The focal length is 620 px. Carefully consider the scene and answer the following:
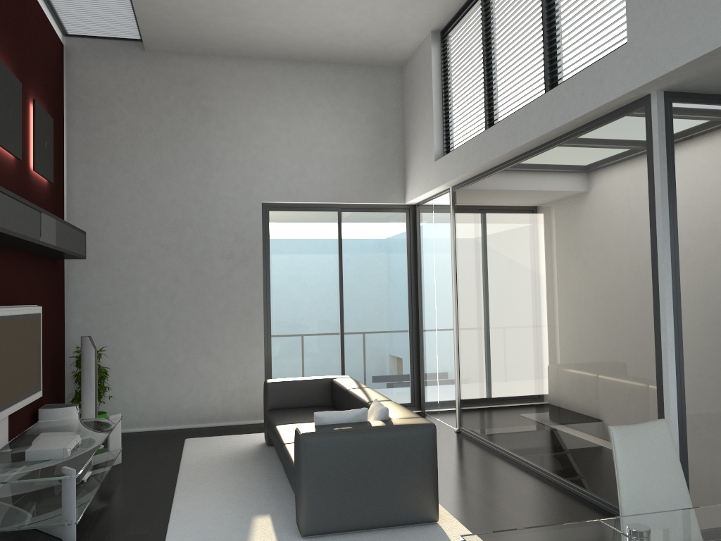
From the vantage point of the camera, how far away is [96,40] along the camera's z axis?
24.1ft

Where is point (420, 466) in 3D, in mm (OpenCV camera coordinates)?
(390, 1269, 4042)

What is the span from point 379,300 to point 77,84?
4455mm

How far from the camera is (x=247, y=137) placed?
25.3ft

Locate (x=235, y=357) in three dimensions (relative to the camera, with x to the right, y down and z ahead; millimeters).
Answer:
(-1511, 1051, 7549)

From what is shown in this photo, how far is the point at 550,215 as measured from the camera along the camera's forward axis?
4.95 meters

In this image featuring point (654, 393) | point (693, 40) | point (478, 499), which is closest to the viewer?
point (693, 40)

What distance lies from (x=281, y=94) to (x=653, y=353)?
18.4 ft

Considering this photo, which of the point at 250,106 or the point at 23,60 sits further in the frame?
the point at 250,106

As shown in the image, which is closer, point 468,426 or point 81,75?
point 468,426

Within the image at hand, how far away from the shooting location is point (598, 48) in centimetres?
429

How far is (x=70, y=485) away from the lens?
3.93 m

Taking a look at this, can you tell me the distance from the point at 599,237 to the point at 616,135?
0.69 metres

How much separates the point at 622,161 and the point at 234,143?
16.2 ft

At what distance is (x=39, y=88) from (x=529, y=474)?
585cm

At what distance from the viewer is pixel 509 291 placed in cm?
565

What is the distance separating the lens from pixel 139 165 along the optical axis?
7.40m

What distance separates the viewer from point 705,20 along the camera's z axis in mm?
3181

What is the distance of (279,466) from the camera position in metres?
5.56

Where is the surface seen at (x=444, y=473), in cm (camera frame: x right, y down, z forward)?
(71, 171, 525)

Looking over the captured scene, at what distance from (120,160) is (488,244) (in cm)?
439

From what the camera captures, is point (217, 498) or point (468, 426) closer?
point (217, 498)

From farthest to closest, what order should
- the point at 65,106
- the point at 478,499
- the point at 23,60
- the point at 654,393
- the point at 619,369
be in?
the point at 65,106, the point at 23,60, the point at 478,499, the point at 619,369, the point at 654,393
